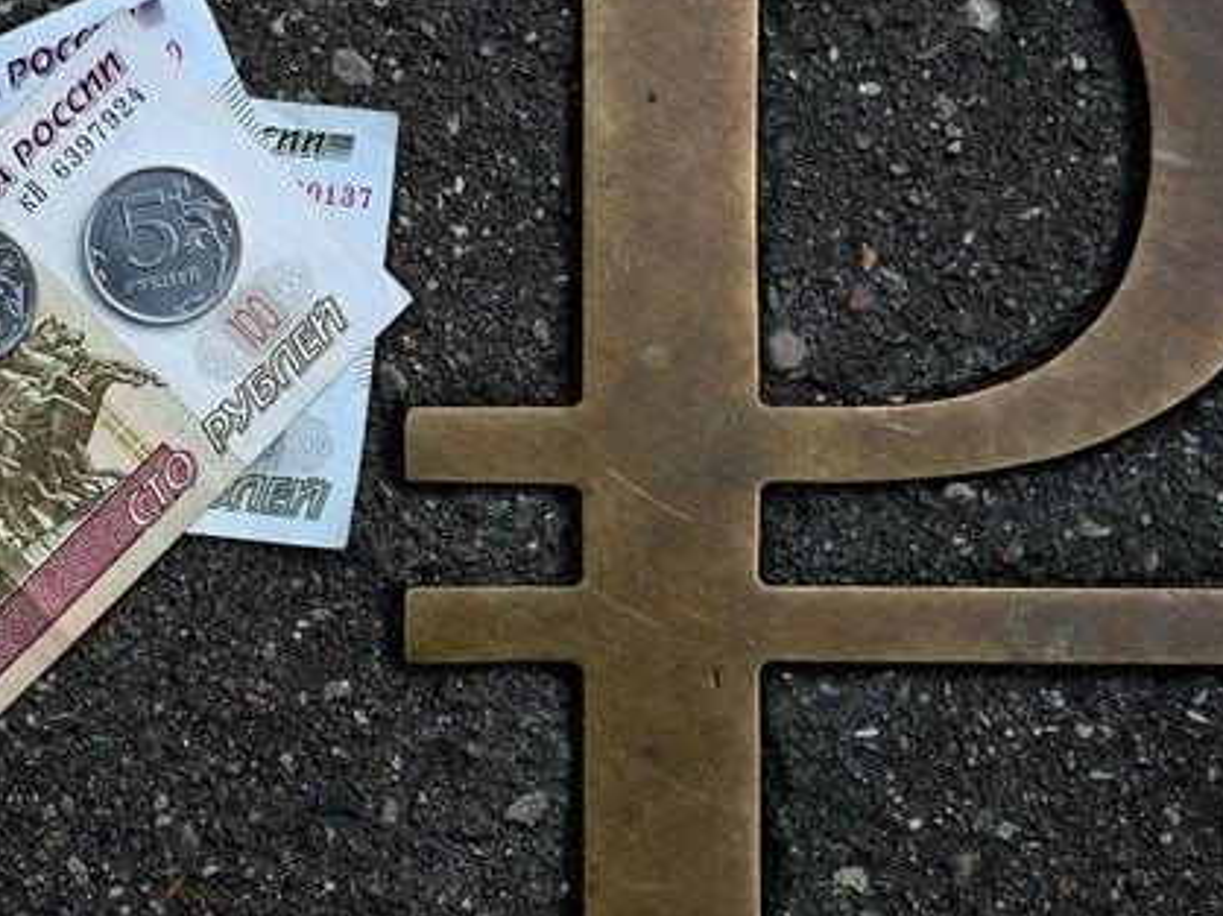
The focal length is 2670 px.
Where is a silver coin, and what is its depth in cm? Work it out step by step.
Pixel: (162, 247)
Endpoints: (86, 261), (238, 232)
Span in pixels = sqrt((238 - 86)^2 + (261 - 232)^2) = 155 px
Physical span ≈ 2.5 cm
Distance from the camera = focal length * physical span / span in pixels = 2670 * 2.5 / 155 = 43.1 cm
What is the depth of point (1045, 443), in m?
0.42
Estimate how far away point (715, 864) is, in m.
0.42
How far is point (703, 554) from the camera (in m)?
0.42
